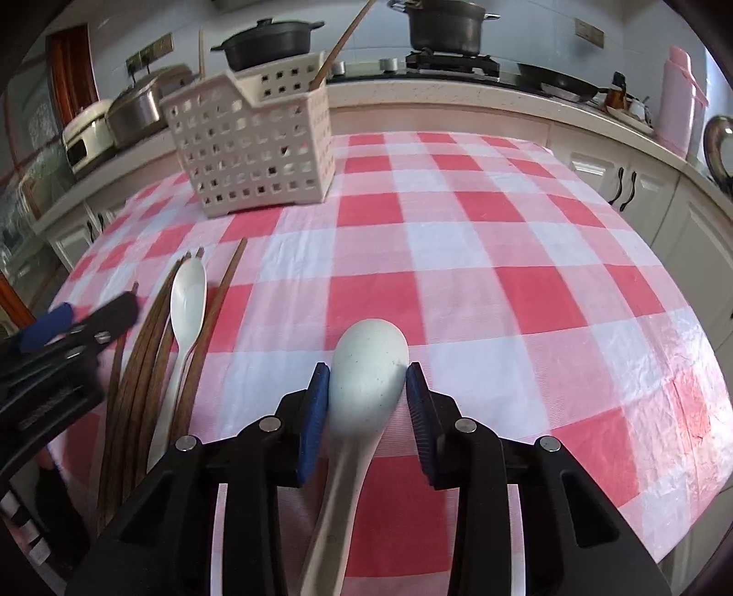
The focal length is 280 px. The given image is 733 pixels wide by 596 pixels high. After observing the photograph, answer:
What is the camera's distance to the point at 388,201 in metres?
0.25

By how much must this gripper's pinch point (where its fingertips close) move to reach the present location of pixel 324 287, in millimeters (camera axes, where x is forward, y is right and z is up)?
(54, -30, 47)

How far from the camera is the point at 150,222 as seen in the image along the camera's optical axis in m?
0.30

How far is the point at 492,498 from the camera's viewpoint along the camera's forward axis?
4.7cm

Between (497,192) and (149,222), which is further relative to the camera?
(149,222)

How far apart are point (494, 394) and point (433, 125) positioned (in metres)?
0.46

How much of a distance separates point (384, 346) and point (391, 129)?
17.22 inches

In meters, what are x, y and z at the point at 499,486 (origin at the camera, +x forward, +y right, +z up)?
(0.050, 0.030, -0.042)

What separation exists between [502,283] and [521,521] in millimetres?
145

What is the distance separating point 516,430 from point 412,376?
0.06 meters

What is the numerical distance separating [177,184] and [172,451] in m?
0.51

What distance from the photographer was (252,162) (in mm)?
223

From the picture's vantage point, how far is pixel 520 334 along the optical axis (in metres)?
0.15

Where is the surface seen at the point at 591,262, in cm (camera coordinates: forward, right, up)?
(18.2, 18.8, 3.4)

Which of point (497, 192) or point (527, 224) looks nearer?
point (527, 224)

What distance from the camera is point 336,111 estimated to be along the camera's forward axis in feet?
1.28

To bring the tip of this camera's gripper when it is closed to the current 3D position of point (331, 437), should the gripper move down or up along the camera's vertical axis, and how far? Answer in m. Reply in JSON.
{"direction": "down", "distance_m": 0.021}

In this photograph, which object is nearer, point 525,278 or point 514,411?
point 514,411

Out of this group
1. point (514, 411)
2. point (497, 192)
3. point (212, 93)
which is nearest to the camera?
point (514, 411)

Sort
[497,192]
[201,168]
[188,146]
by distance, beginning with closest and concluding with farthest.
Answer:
[188,146] → [201,168] → [497,192]

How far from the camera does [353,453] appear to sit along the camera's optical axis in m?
0.10

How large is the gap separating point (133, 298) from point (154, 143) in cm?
40.7

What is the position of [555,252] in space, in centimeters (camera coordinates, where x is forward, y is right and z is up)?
(19.2, 15.2, 4.1)

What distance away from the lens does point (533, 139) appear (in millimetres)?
414

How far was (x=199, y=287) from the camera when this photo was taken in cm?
17.1

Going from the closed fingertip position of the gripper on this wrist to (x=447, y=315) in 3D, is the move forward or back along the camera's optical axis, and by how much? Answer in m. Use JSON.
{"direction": "forward", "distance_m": 0.032}

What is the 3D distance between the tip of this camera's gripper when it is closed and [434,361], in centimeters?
3.6
